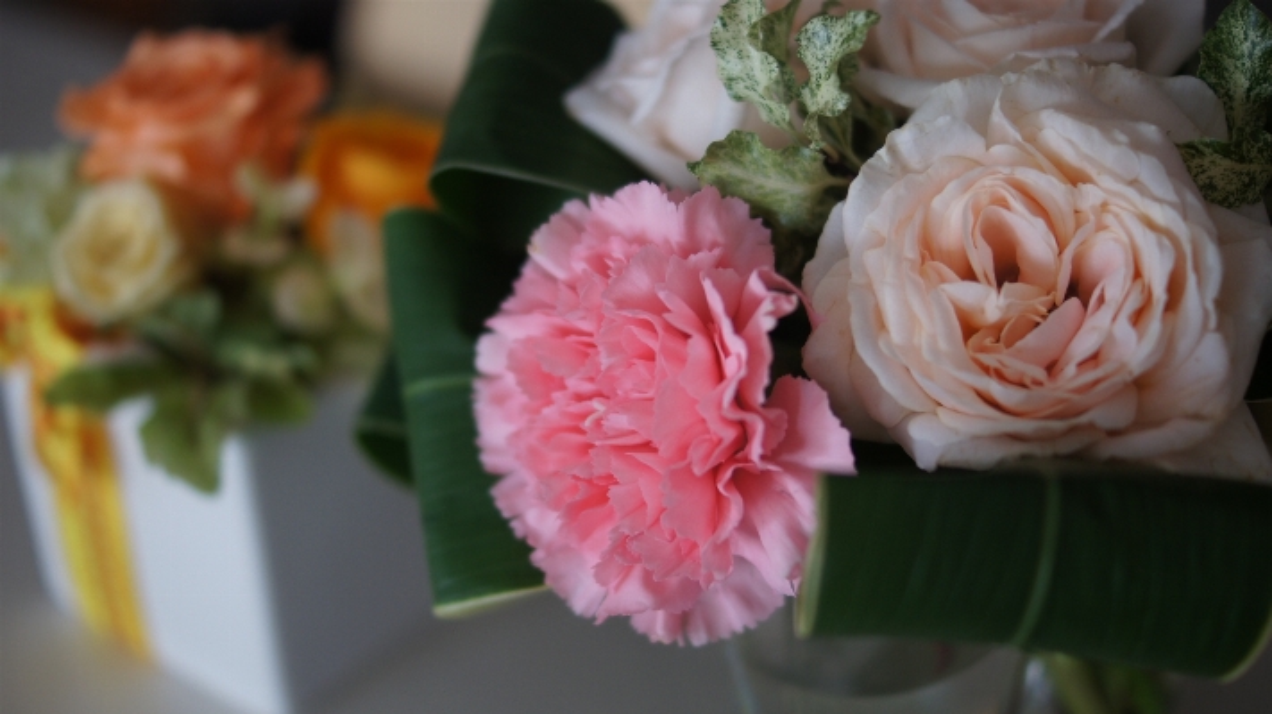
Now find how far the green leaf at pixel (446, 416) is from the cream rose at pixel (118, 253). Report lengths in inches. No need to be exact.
4 in.
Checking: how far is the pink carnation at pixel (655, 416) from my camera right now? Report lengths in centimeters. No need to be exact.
25 cm.
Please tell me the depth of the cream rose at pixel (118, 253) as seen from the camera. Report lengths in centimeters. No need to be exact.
38 cm.
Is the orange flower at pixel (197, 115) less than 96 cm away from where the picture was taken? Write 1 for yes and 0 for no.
1
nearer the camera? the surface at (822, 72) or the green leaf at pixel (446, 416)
The surface at (822, 72).
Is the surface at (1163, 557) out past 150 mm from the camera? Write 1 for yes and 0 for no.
1
